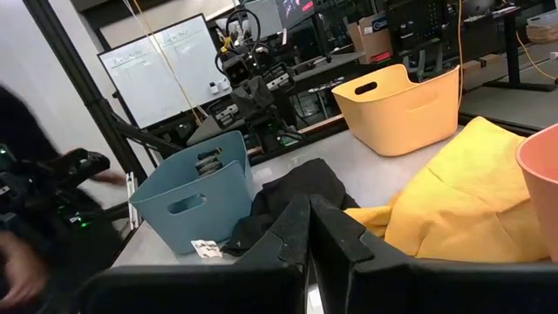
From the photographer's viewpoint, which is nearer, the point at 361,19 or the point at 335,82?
the point at 335,82

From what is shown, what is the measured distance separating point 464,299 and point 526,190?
12.13 inches

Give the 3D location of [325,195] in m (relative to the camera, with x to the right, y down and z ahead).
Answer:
(0.063, 0.056, 0.421)

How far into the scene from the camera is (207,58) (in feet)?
10.097

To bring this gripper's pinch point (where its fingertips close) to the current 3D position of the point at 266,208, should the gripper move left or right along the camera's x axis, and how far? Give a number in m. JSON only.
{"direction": "left", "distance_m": 0.037}

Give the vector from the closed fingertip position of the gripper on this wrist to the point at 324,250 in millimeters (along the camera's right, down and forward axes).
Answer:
(1, 8, -29)

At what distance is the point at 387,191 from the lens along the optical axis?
0.431 m

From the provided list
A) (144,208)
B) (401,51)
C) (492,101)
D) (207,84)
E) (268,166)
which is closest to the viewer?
(144,208)

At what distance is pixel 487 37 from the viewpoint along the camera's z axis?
8.498 ft

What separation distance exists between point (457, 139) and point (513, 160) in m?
0.122

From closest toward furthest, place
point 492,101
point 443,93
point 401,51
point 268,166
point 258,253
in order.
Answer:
point 258,253
point 443,93
point 268,166
point 401,51
point 492,101

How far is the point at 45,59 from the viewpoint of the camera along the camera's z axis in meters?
2.325

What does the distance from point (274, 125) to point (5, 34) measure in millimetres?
2769

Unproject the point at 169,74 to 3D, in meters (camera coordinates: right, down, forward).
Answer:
(-1.233, -0.905, 3.045)

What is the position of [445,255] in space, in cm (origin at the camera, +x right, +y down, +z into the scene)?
(15.5, 9.3, 26.9)

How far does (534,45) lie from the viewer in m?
2.924

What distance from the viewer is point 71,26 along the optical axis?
2.915m

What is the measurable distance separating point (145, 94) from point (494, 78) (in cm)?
382.4

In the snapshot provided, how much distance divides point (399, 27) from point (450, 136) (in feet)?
6.752

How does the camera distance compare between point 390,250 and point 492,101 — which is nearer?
point 390,250

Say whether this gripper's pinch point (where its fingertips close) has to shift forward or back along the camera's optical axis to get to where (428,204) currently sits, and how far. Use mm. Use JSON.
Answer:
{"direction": "forward", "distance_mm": 182}

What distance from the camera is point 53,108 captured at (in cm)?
240.9

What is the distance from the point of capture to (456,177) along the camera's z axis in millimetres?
328

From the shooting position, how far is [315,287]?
31.1cm

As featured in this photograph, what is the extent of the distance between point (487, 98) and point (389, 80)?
2.714m

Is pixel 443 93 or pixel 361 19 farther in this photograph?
pixel 361 19

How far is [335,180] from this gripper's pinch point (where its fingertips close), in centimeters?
35.5
